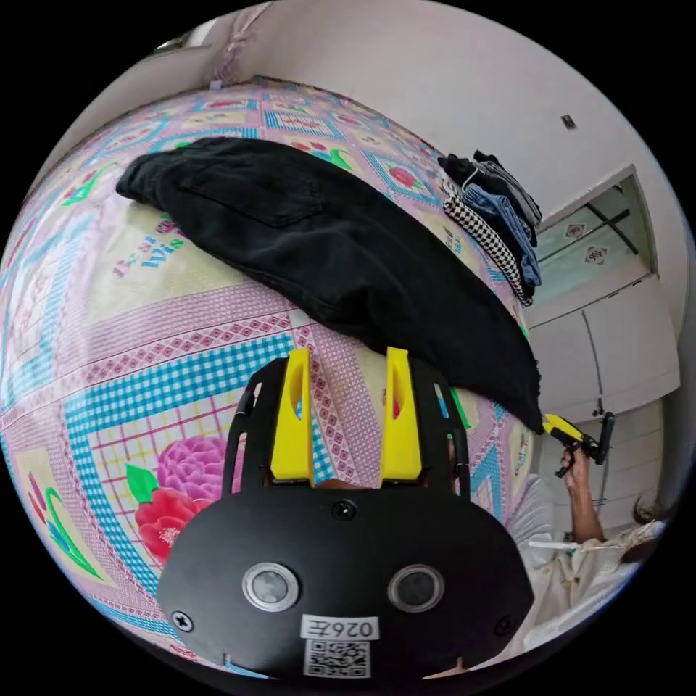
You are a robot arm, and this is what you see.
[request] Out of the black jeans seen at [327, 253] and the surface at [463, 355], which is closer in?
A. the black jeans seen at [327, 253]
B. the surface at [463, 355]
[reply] A. the black jeans seen at [327, 253]
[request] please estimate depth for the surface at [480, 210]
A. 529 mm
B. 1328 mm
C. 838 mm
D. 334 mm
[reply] A. 529 mm
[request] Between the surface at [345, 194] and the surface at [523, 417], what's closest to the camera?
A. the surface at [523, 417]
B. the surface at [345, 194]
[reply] B. the surface at [345, 194]
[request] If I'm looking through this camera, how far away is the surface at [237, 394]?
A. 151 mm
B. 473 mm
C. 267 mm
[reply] A. 151 mm
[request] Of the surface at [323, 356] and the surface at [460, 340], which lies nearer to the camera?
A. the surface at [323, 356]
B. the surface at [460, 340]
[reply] A. the surface at [323, 356]
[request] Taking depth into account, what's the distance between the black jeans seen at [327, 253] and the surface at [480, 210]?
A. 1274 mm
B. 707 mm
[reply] B. 707 mm
